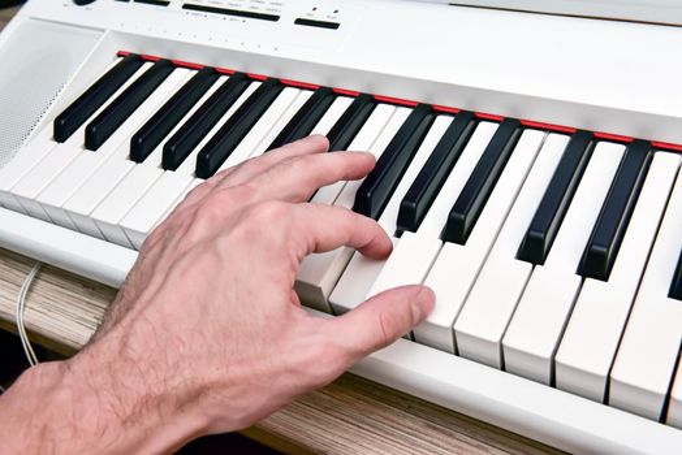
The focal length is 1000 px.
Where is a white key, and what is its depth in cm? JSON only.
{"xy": [557, 274], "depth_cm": 44.7}
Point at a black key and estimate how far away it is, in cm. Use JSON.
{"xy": [616, 212], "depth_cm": 45.8}
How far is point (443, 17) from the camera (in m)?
0.565
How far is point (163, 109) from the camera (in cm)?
60.7
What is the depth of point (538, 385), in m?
0.432
